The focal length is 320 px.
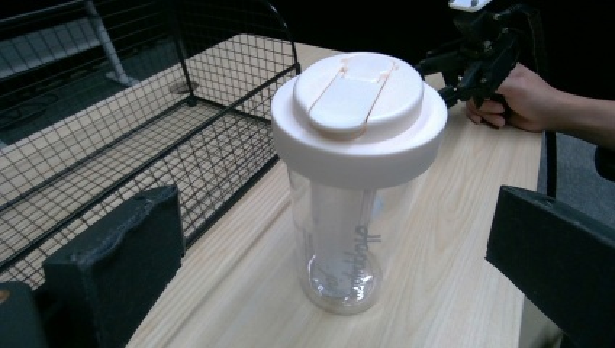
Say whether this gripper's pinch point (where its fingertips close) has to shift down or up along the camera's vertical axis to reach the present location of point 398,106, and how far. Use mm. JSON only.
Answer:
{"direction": "up", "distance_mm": 35}

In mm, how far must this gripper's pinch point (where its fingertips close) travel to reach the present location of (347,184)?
23

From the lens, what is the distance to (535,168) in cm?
35.0

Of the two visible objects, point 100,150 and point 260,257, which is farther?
point 100,150

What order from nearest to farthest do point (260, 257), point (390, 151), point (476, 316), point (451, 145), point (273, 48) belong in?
point (390, 151)
point (476, 316)
point (260, 257)
point (451, 145)
point (273, 48)

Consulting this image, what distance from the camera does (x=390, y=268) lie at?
27.2cm

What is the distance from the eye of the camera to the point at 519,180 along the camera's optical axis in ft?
1.115

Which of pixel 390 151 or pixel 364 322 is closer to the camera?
pixel 390 151

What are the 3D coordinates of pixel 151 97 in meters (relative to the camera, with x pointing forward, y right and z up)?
(0.506, -0.252, 0.123)

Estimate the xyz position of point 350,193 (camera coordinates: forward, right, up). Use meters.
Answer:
(0.146, 0.020, -0.009)

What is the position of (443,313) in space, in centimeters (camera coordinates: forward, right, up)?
(24.1, 10.4, -10.7)

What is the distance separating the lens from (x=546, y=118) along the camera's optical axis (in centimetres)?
37.5

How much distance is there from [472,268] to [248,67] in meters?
0.487

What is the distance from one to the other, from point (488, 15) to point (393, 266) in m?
0.276

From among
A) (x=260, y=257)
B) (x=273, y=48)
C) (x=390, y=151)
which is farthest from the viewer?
(x=273, y=48)

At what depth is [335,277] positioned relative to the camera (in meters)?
0.205

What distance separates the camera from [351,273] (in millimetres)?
198

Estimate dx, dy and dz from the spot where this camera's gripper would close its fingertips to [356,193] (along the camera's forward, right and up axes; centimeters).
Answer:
(3.2, 1.3, -0.1)

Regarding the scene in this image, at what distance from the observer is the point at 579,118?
0.362 metres

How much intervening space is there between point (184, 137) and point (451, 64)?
1.083ft

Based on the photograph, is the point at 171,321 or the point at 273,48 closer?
the point at 171,321

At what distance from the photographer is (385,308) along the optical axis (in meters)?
0.248

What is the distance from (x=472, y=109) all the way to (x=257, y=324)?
369mm

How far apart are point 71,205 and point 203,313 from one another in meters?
0.209

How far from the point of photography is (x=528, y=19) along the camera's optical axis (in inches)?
12.99

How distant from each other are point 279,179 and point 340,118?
0.240 m

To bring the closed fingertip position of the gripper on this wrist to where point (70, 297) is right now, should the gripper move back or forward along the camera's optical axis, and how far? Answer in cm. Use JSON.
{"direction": "back", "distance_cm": 6.0}
